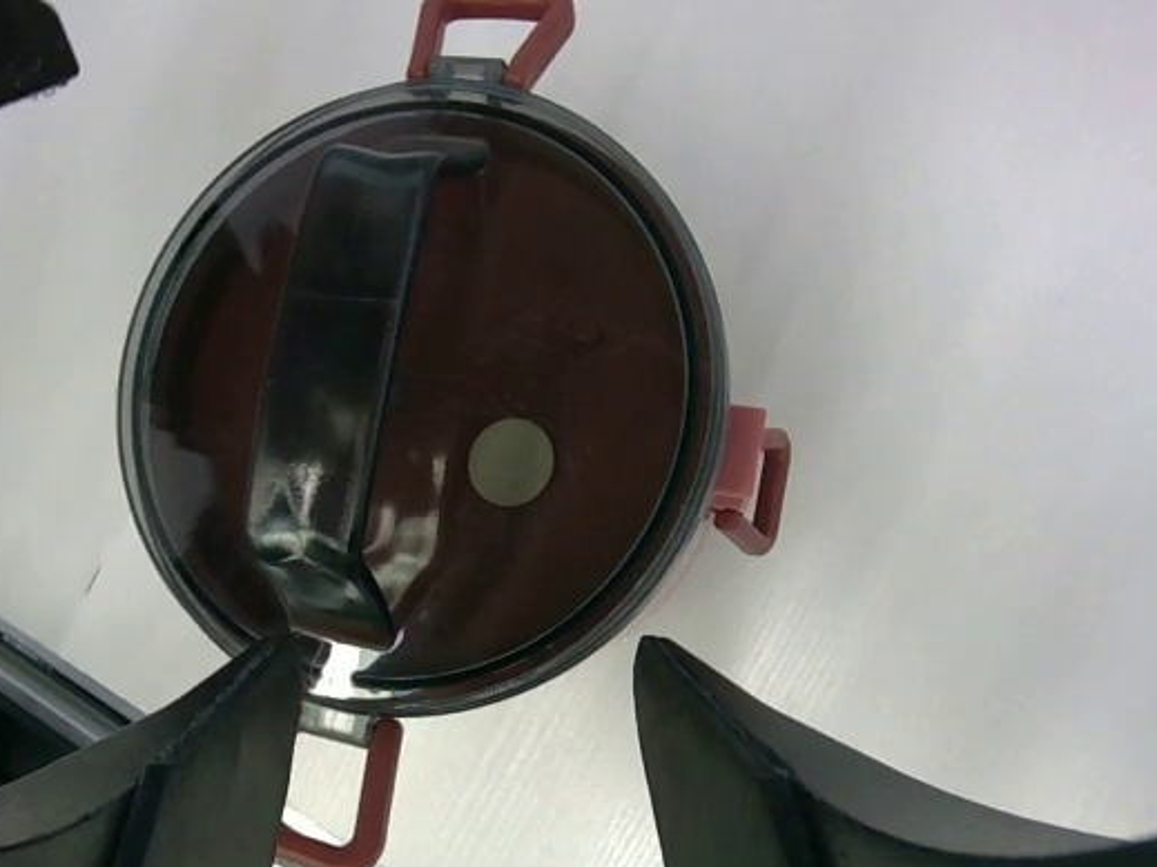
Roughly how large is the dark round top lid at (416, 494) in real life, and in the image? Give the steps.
Real span ≈ 13.9 cm
Edge pixels: (402, 712), (442, 98)
Span in the image = √((442 − 402)² + (712 − 98)²) = 615 px
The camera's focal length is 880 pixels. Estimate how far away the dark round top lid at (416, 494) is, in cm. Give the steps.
Depth = focal length × real span ÷ span in the image = 880 × 13.9 ÷ 615 = 19.9 cm
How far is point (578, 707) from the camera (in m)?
0.363
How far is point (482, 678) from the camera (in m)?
0.187
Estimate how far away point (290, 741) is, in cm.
14.4
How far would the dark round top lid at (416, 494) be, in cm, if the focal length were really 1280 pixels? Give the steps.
Depth = focal length × real span ÷ span in the image = 1280 × 13.9 ÷ 615 = 28.9 cm
